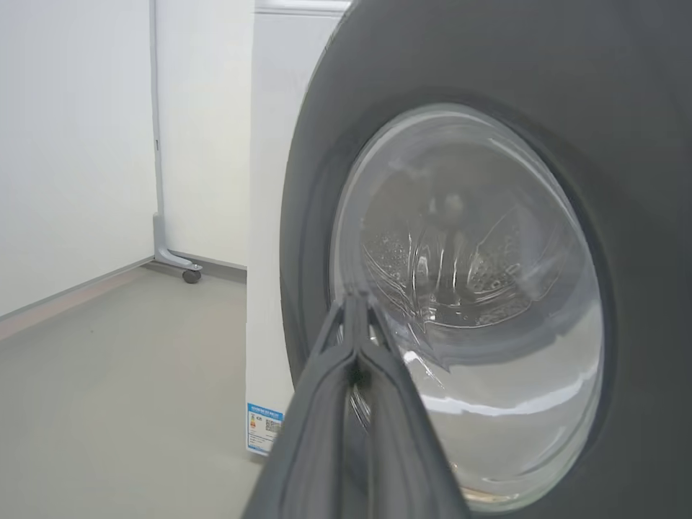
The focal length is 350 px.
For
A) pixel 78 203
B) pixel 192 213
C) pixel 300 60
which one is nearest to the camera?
pixel 300 60

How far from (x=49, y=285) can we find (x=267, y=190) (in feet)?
2.937

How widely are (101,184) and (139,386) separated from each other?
624mm

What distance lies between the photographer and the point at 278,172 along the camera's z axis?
1.439 ft

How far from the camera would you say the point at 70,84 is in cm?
89.3

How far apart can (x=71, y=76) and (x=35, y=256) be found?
0.473 meters

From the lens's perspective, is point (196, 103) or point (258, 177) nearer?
point (258, 177)

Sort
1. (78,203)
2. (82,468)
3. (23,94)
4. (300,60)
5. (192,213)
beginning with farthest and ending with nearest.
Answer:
1. (192,213)
2. (78,203)
3. (23,94)
4. (82,468)
5. (300,60)

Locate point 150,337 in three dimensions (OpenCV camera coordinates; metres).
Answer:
(-0.533, 0.215, 0.975)

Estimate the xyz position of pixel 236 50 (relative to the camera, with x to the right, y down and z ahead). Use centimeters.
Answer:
(-32.8, -62.4, 104.1)

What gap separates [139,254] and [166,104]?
526mm

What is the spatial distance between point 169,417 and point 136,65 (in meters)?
1.010

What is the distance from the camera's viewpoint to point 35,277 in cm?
92.5

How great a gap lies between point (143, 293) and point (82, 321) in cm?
21.0

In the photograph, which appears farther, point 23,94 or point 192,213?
point 192,213

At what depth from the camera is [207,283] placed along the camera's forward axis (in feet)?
4.318

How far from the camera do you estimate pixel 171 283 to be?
1.289 meters

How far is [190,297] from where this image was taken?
1.208 m

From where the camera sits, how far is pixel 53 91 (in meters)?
0.860

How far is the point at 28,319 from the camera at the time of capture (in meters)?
0.960

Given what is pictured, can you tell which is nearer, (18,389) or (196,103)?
(18,389)

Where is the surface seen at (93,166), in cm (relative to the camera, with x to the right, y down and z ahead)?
(-72.5, -26.8, 101.1)

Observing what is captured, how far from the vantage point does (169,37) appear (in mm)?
1081
